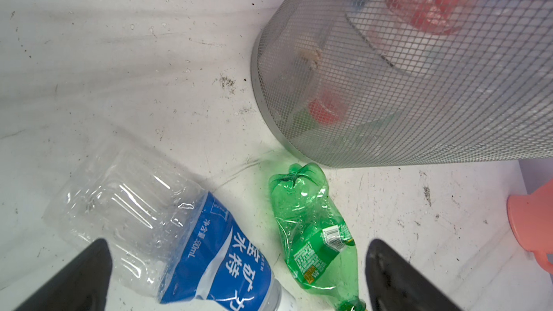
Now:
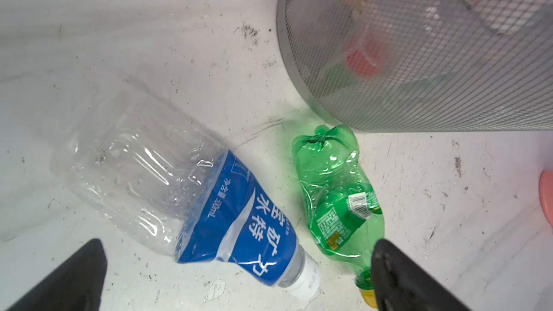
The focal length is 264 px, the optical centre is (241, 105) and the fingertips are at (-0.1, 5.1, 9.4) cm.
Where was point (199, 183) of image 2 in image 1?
[181, 225]
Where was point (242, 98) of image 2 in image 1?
[221, 142]
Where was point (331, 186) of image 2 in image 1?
[305, 221]
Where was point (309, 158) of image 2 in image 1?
[284, 195]
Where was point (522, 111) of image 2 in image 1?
[463, 144]
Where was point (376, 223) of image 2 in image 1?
[349, 254]
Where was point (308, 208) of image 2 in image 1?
[285, 243]
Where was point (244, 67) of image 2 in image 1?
[222, 114]
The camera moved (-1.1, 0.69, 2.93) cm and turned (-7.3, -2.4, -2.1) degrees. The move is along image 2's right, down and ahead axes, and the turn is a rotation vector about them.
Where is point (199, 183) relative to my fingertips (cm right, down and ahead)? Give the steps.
In image 1: (181, 225)
Lens distortion: small
Without the rotation = (181, 225) rotated by (7.3, 2.4, 2.1) degrees = (192, 184)
Parallax in x = 192 - 199 = -7 px, too small to triangulate
Depth by eye: about 21.8 cm
Right of the camera: about -3.4 cm
Down from the camera: about 6.1 cm
Offset = (right, down, depth) - fingertips = (-3.4, 6.1, 21.8) - (-0.1, 5.1, 9.4) = (-3.3, 1.0, 12.4) cm
Would closing now pinch that exact spot? no
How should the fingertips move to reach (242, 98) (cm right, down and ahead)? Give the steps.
In image 1: (221, 142)
Lens distortion: small
Without the rotation = (221, 142) rotated by (7.3, 2.4, 2.1) degrees = (232, 108)
Parallax in x = 232 - 242 = -10 px
Pixels from centre = 232 - 241 = -9 px
Depth = (focal length * move right - pixels from centre * move ahead) / parallax = (264 * (-1.1) - (-9) * 2.93) / (-10) = (-290.4 - (-26.37)) / (-10) = -264.03 / (-10) = 26.4 cm
Right of the camera = (x - centre x) * depth / focal length = (242 - 241) * 26.4 / 264 = 0.1 cm
Down from the camera = (y - centre y) * depth / focal length = (98 - 105) * 26.4 / 264 = -0.7 cm
Offset = (right, down, depth) - fingertips = (0.1, -0.7, 26.4) - (-0.1, 5.1, 9.4) = (0.2, -5.8, 17.0) cm
Would closing now pinch that exact spot? no
